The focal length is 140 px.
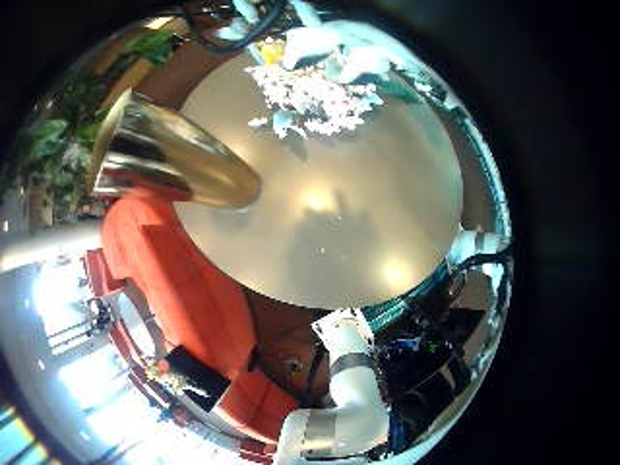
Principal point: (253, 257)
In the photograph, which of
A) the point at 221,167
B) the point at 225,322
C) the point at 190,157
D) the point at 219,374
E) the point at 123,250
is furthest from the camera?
the point at 123,250

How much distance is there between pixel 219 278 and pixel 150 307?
41.53 inches

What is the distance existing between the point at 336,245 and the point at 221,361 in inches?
34.76

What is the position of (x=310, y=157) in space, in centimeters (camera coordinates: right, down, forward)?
(11.8, -20.3, 24.4)

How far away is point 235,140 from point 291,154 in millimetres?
145

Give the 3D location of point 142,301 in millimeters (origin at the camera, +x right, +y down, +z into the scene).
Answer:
(-1240, 490, 1347)

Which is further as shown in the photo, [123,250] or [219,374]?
[123,250]

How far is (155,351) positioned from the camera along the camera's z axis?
124.0cm

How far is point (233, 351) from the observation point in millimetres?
890

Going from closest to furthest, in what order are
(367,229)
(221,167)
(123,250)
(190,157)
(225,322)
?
(190,157), (221,167), (367,229), (225,322), (123,250)

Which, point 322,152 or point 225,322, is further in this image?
point 225,322

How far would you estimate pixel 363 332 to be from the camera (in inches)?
12.22

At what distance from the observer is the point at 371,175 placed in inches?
8.12

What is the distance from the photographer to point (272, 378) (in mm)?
1351

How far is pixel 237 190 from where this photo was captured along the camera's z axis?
0.223 m

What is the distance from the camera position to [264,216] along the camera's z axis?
302 millimetres

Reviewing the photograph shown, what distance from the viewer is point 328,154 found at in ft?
0.753

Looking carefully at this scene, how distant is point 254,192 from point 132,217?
1452mm

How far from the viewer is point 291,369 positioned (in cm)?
124.0

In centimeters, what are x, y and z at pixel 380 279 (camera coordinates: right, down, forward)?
(26.2, 4.5, 23.3)

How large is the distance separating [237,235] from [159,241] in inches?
25.54

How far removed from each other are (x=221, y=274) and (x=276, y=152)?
3.034 ft

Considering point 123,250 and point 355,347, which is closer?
point 355,347
